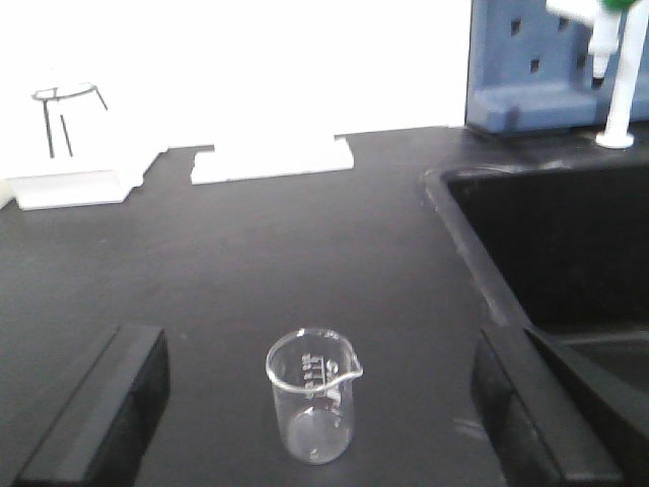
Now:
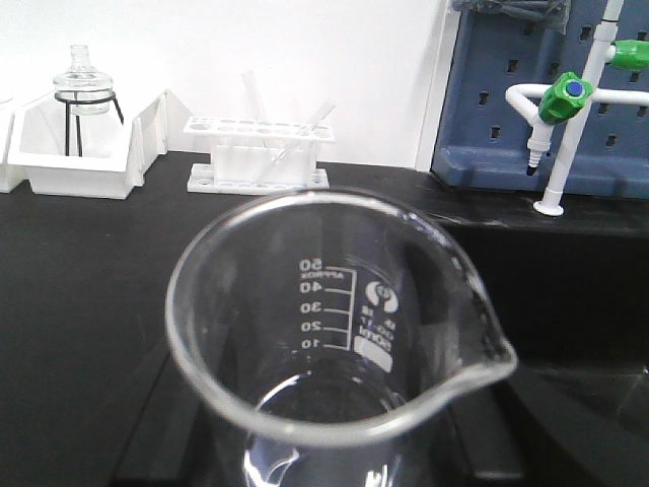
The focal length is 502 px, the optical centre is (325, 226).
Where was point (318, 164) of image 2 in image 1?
[338, 137]
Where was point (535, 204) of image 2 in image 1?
[598, 138]
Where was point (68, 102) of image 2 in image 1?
[45, 100]
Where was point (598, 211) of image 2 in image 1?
out of view
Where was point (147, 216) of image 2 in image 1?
[148, 215]
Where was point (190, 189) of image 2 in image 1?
[194, 181]
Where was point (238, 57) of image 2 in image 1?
[229, 28]
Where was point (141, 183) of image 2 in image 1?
[140, 183]
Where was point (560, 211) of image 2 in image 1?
[628, 142]
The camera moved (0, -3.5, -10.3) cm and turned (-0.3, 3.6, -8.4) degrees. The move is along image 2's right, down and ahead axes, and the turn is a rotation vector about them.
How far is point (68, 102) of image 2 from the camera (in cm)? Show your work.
Same point in image 1: (45, 100)
Lens distortion: small
Corrected for the turn = (45, 100) rotated by (0.3, -3.6, 8.4) degrees = (25, 49)
Parallax in y = 49 - 102 = -53 px
Pixels from centre = 49 - 226 = -177 px
Depth = (focal length * move down - pixels from centre * move ahead) / parallax = (502 * (-3.5) - (-177) * (-10.3)) / (-53) = (-1757 - 1823.1) / (-53) = -3580.1 / (-53) = 67.5 cm
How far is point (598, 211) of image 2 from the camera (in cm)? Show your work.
Same point in image 1: out of view, so can't triangulate
Depth by eye ≈ 81.1 cm
